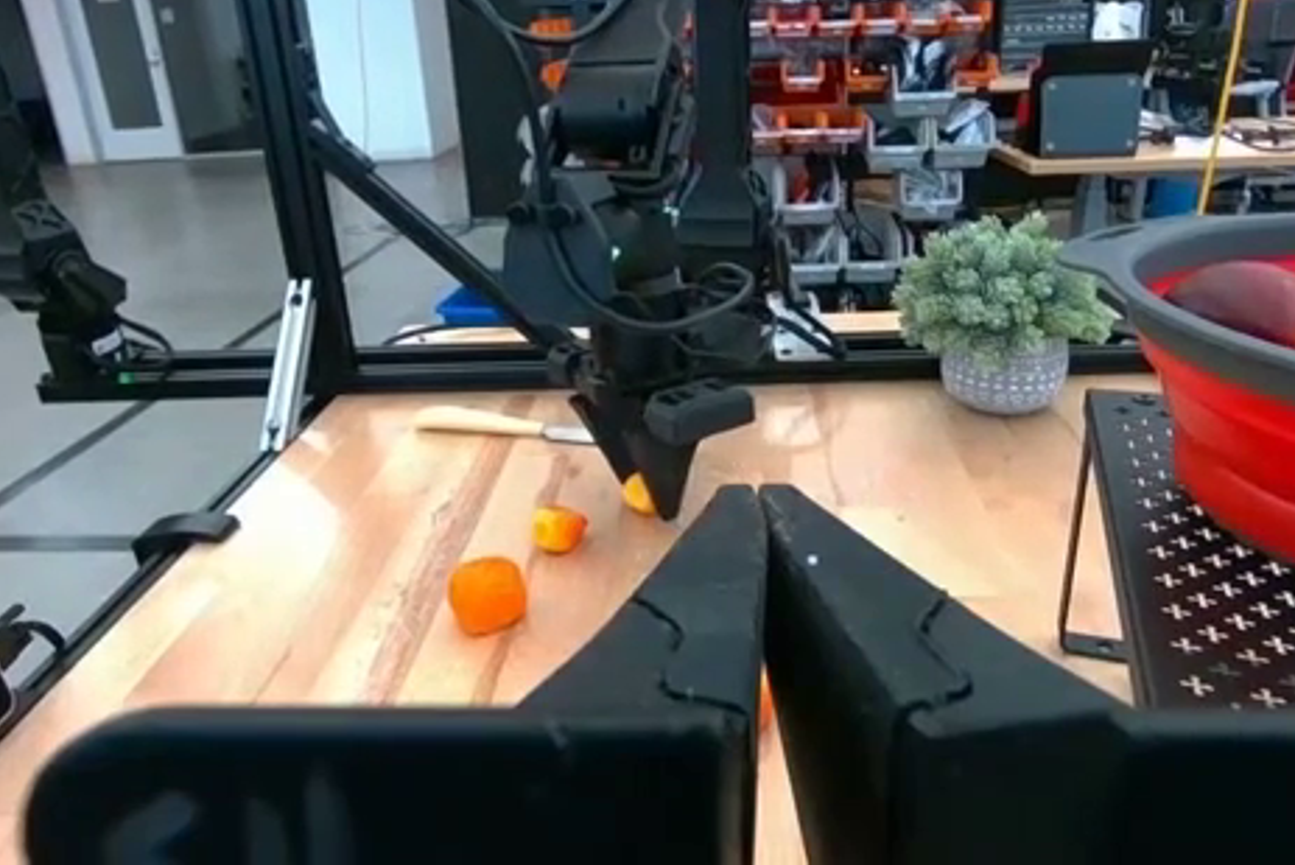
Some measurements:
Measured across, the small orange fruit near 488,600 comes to 3.8 cm.
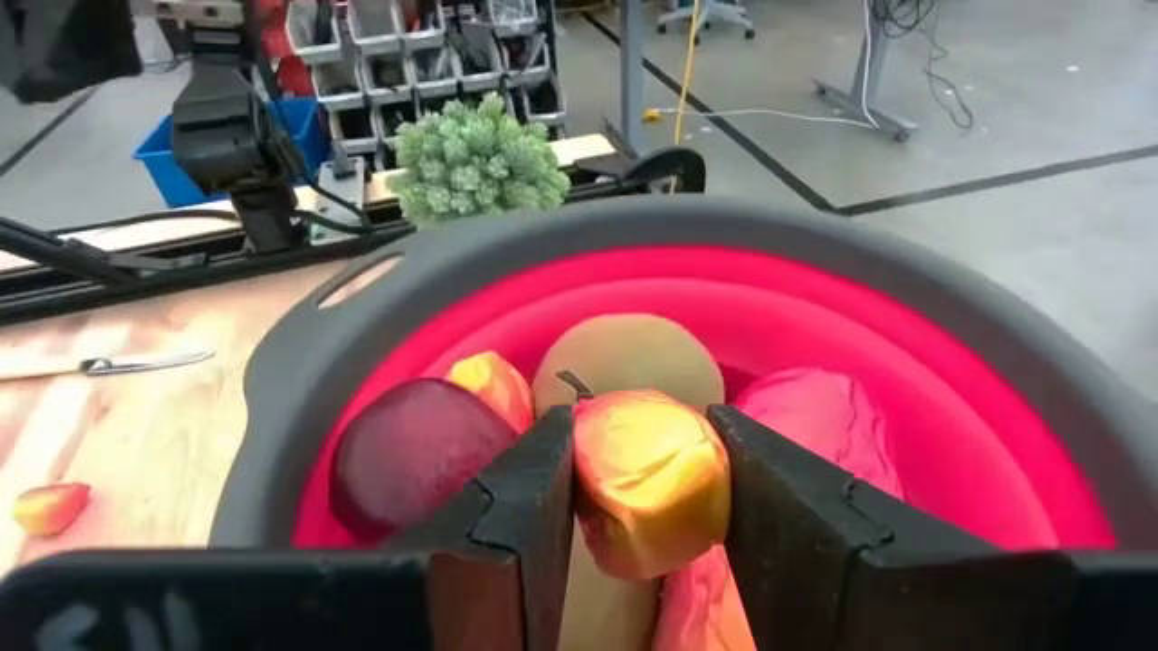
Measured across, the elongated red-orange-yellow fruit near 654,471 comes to 2.3 cm.
